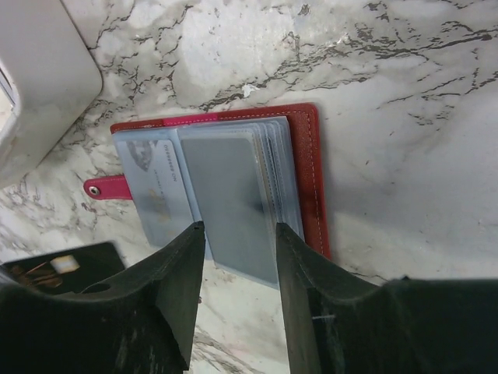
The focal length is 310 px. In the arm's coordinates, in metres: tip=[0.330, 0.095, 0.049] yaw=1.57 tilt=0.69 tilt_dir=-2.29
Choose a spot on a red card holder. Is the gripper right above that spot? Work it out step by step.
Red card holder: at (301, 116)
Where the gripper would land: (256, 215)
Gap right in the image ≈ 0.017 m
Gap up in the image ≈ 0.050 m
Image right, in the arm's axes = (cos(yaw), sin(yaw)) = (cos(1.57), sin(1.57)) = (0.001, 1.000)
Image up, in the arm's axes = (-sin(yaw), cos(yaw)) = (-1.000, 0.001)
Move = gap right × image right + gap up × image up = 0.017 × (0.001, 1.000) + 0.050 × (-1.000, 0.001) = (-0.050, 0.017) m
Target = tip + move = (0.330, 0.095) + (-0.050, 0.017) = (0.280, 0.112) m
Distance to move = √((-0.050)² + 0.017²) = 0.053 m
Lined up (within 0.02 m)? 0.053 ≥ 0.02, so no
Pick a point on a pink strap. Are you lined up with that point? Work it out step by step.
Pink strap: at (106, 187)
Where the gripper would land: (256, 215)
Gap right in the image ≈ -0.156 m
Gap up in the image ≈ -0.024 m, ignoring height (the point only appears above the landing spot because of the viewpoint)
Image right, in the arm's axes = (cos(yaw), sin(yaw)) = (cos(1.57), sin(1.57)) = (0.001, 1.000)
Image up, in the arm's axes = (-sin(yaw), cos(yaw)) = (-1.000, 0.001)
Move = gap right × image right + gap up × image up = -0.156 × (0.001, 1.000) + (-0.024) × (-1.000, 0.001) = (0.024, -0.156) m
Target = tip + move = (0.330, 0.095) + (0.024, -0.156) = (0.354, -0.061) m
Distance to move = √(0.024² + (-0.156)²) = 0.158 m
Lined up (within 0.02 m)? 0.158 ≥ 0.02, so no
